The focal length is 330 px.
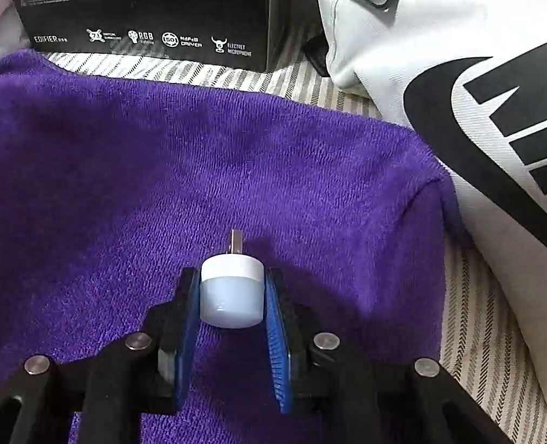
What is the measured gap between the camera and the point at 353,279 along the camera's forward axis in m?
0.13

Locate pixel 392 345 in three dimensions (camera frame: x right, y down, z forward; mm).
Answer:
(42, 43, 105)

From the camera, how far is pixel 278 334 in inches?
3.27

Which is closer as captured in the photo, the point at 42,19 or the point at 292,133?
the point at 292,133

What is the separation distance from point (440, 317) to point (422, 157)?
0.06 m

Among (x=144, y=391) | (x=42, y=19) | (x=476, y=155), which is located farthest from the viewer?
(x=42, y=19)

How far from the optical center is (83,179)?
0.15 metres

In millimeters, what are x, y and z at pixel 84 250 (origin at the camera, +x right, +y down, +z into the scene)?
(-83, 14, 130)

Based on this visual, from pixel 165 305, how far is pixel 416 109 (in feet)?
0.39

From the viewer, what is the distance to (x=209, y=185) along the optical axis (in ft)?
0.48

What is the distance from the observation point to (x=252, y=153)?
0.14 meters

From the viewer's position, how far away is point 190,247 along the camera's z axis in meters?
0.14

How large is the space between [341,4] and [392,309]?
0.14 meters

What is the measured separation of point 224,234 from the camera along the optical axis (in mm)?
139

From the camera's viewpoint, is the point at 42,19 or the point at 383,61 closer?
the point at 383,61

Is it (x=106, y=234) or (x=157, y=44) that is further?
(x=157, y=44)

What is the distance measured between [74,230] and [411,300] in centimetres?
14.4

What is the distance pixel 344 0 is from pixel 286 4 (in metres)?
0.06

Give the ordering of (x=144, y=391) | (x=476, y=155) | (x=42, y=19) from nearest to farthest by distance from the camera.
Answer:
1. (x=144, y=391)
2. (x=476, y=155)
3. (x=42, y=19)

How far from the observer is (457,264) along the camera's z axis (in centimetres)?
14.6

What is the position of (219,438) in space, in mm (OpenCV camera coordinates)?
(-17, 80, 102)

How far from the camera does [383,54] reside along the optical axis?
0.13 metres

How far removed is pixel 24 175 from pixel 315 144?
0.509 feet
